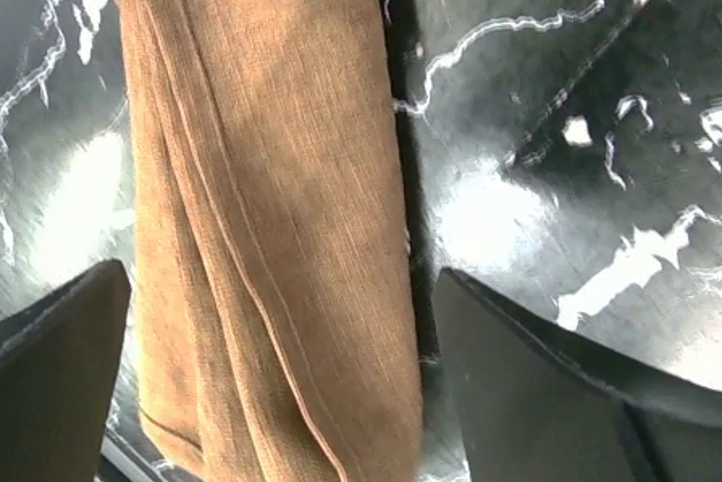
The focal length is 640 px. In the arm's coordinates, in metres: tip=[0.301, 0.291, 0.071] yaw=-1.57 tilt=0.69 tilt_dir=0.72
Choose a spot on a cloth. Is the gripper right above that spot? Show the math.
Cloth: pixel (280, 392)
Where the gripper would land: (334, 226)
Offset right in the picture ≈ -0.005 m
Offset up in the picture ≈ -0.044 m
Picture right, in the arm's axes = (cos(yaw), sin(yaw)) = (cos(-1.57), sin(-1.57)) = (0.001, -1.000)
Picture up, in the arm's axes = (-sin(yaw), cos(yaw)) = (1.000, 0.001)
Move = offset right · picture right + offset up · picture up = -0.005 · (0.001, -1.000) + (-0.044) · (1.000, 0.001) = (-0.044, 0.005) m
New position = tip + move = (0.301, 0.291) + (-0.044, 0.005) = (0.257, 0.296) m
Length of the move = √((-0.044)² + 0.005²) = 0.044 m
Lined up (within 0.02 m)? 0.044 ≥ 0.02, so no
